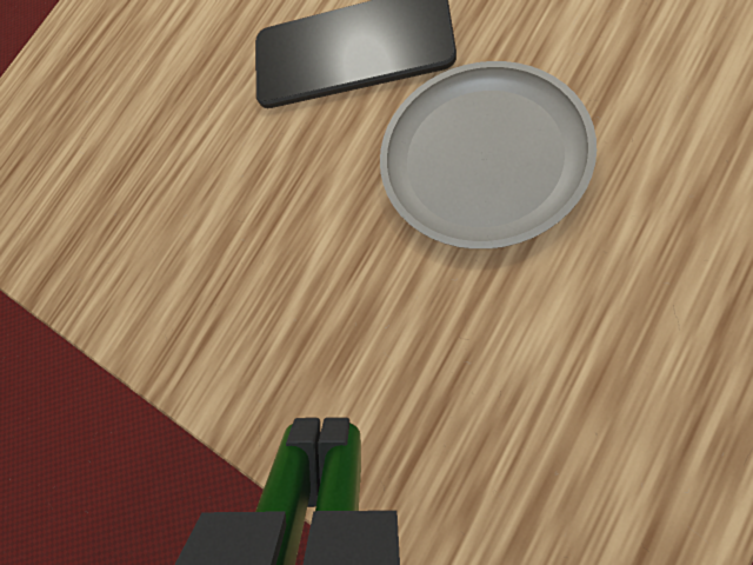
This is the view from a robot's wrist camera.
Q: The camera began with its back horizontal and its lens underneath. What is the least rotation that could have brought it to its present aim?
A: 21°
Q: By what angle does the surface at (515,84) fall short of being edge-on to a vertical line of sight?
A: 68°
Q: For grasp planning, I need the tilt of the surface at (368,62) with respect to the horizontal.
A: 0°
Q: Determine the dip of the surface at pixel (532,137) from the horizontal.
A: 0°
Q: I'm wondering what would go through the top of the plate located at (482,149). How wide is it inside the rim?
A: 13 cm
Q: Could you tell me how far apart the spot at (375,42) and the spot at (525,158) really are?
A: 15 cm
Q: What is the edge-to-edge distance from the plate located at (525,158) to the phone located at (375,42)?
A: 1 cm
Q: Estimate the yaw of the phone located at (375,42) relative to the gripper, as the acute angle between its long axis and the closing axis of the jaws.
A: 4°
